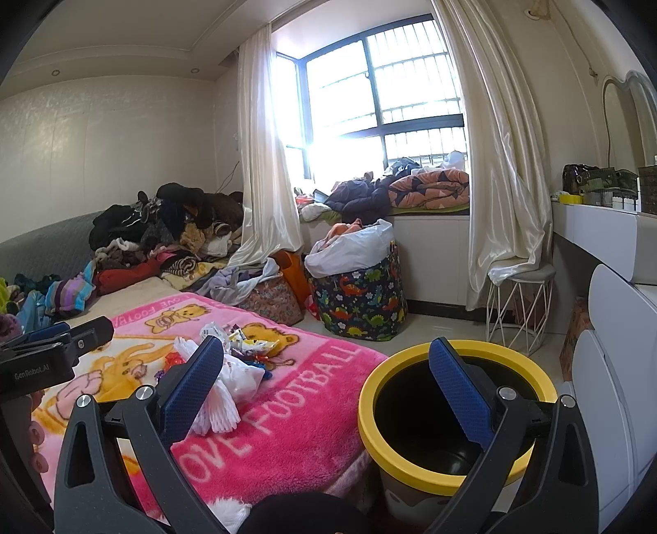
Q: farther from camera: the spot at pixel (374,418) than the spot at pixel (295,307)?
A: no
Q: Estimate how far the spot at pixel (184,160) lies from the spot at pixel (366,169) in the physical scene. Report lengths in metres.
A: about 1.93 m
Q: From where this photo was taken, how far away is the spot at pixel (184,160)? Report lengths in metres.
A: about 2.21 m
Q: Depth to the spot at pixel (173,249), please. Report lengths in metres.
A: about 1.59 m
